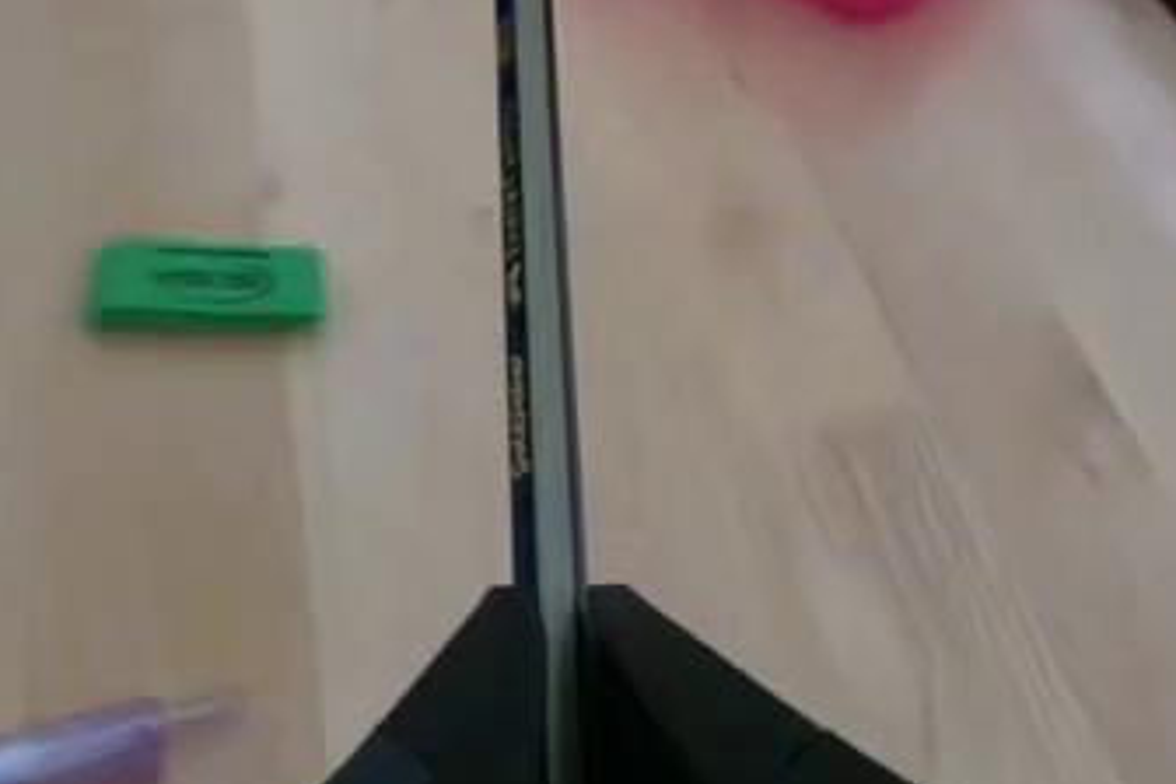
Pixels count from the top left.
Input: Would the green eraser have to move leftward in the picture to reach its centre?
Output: no
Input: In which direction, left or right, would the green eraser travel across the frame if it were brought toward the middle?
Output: right
